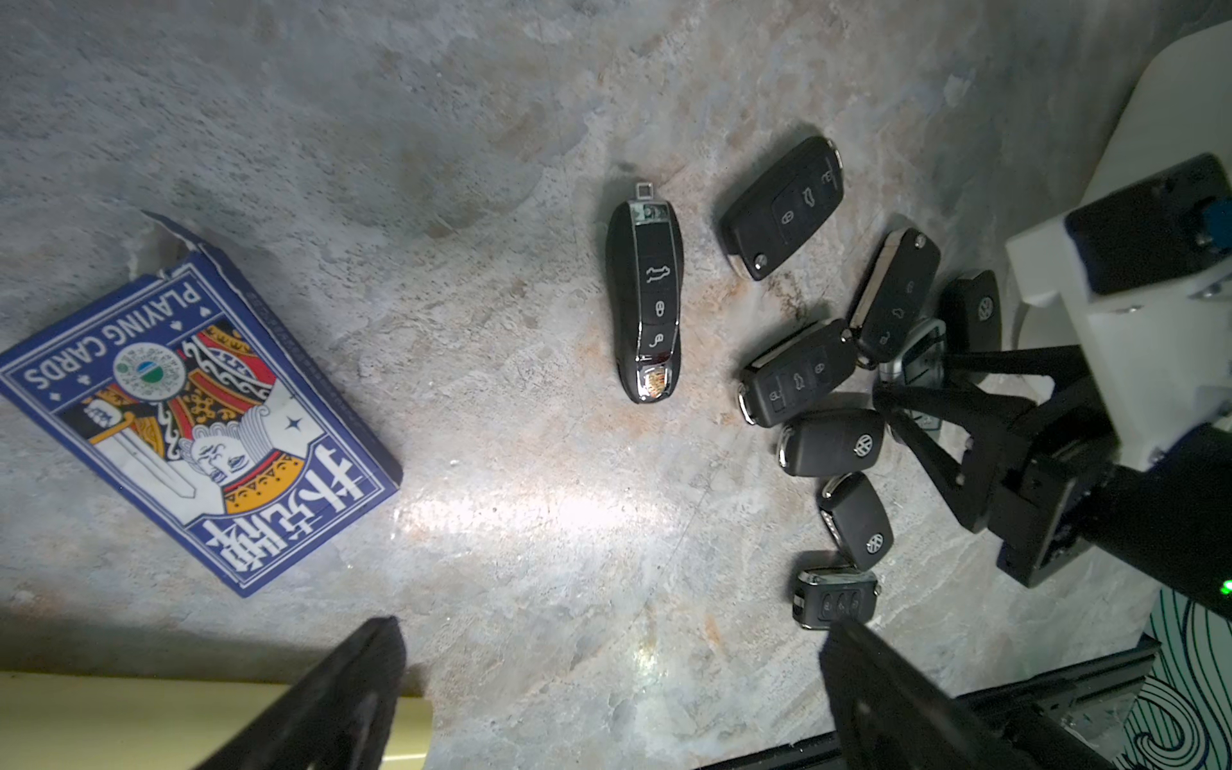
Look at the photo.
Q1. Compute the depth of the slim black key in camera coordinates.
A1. 169 millimetres.

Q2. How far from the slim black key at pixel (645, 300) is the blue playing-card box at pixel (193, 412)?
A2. 148 millimetres.

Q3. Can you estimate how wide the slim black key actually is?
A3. 29 millimetres.

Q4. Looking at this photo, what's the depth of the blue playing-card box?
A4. 126 millimetres.

